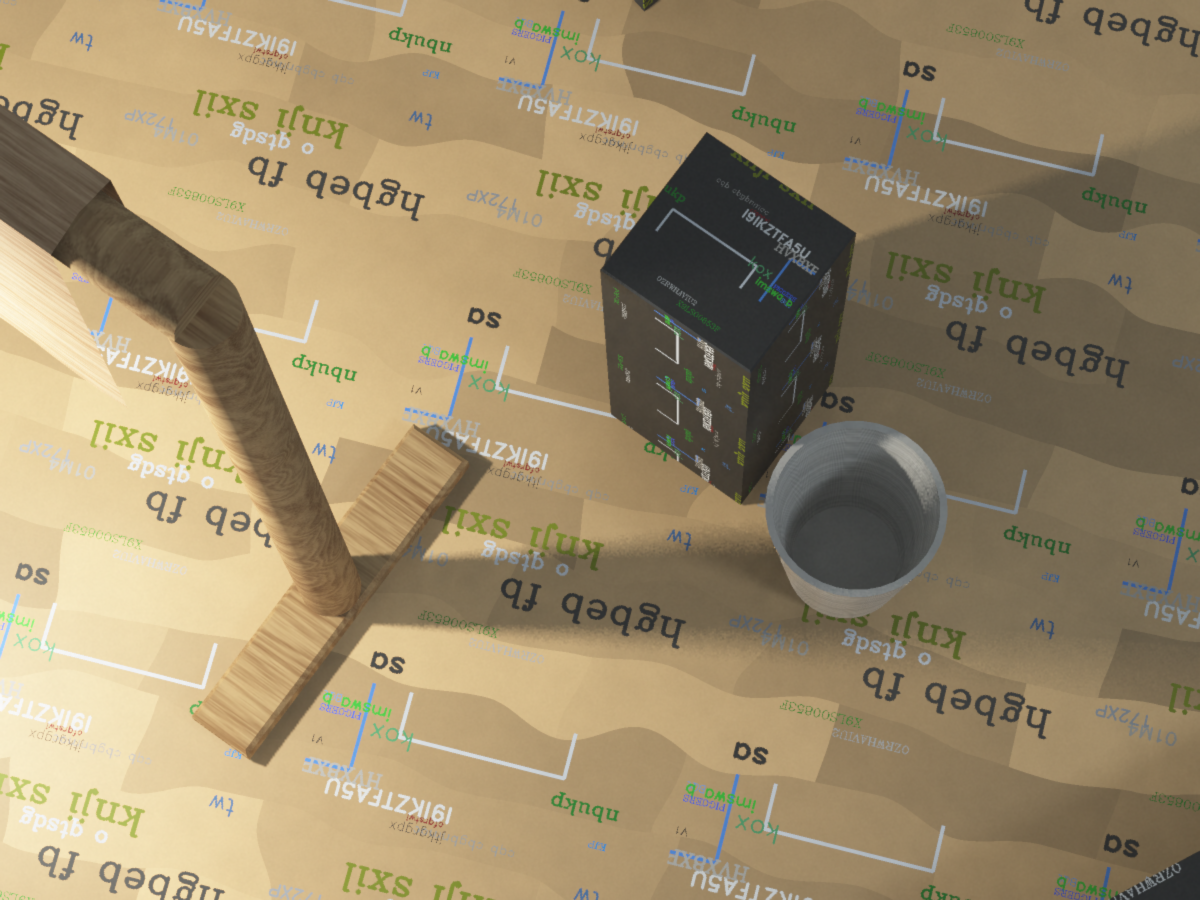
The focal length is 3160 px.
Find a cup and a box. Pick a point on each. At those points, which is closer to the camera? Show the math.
Cup: at (854, 515), depth ~ 137.7 cm
Box: at (724, 316), depth ~ 119.8 cm
Compare the depths: 119.8 < 137.7
Closer to the camera: box
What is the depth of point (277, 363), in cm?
140.7
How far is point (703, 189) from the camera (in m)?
1.212
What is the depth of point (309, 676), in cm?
136.2
